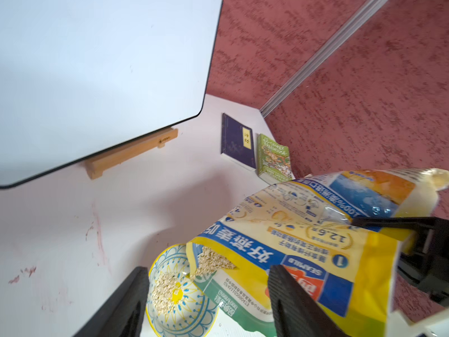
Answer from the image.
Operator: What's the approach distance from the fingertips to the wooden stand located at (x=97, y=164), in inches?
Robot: 7.7
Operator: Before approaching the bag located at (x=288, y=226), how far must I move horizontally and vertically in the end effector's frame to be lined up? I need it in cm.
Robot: right: 9.3, down: 7.0
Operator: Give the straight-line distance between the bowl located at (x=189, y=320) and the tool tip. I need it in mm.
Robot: 258
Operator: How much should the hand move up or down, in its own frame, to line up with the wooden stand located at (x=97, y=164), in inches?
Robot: down: 1.5
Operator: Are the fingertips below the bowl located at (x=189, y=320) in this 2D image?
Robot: no
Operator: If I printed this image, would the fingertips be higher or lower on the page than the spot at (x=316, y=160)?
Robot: lower
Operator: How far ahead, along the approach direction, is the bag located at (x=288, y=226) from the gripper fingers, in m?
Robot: 0.105
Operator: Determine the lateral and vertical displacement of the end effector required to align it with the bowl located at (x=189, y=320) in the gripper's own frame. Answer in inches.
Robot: left: 1.2, down: 9.4
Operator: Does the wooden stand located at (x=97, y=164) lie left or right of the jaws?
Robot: left
